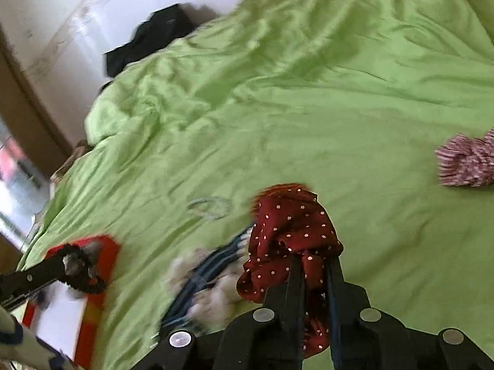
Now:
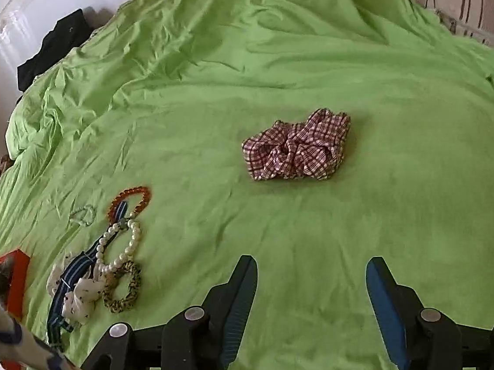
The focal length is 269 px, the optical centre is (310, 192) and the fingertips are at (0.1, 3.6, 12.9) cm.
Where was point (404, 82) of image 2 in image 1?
out of view
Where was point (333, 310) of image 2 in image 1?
out of view
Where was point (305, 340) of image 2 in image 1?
out of view
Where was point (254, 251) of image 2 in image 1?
[456, 251]
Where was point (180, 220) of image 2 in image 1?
[363, 219]
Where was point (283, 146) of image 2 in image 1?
[475, 157]
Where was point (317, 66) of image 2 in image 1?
[467, 87]
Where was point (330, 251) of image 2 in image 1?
out of view
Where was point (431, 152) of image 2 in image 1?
out of view
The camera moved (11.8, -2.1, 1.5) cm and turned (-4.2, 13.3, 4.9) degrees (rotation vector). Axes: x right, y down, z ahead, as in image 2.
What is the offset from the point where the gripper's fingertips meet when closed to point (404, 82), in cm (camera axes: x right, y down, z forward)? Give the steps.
Match in image 1: out of view, so can't triangulate
Estimated depth ≈ 26.4 cm
Right of the camera ≈ 10.2 cm
Down from the camera ≈ -12.1 cm
Offset = (right, down, depth) − fingertips = (10.2, -12.1, 26.4) − (0.1, 3.6, 12.9) = (10.1, -15.7, 13.5) cm
Would the fingertips close on that exact spot? no
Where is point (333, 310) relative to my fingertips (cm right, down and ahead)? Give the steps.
Match in image 1: out of view, so can't triangulate
Estimated depth ≈ 16.6 cm
Right of the camera ≈ 1.5 cm
Down from the camera ≈ 7.8 cm
Offset = (right, down, depth) − fingertips = (1.5, 7.8, 16.6) − (0.1, 3.6, 12.9) = (1.4, 4.2, 3.7) cm
Would the fingertips close on that exact spot? no
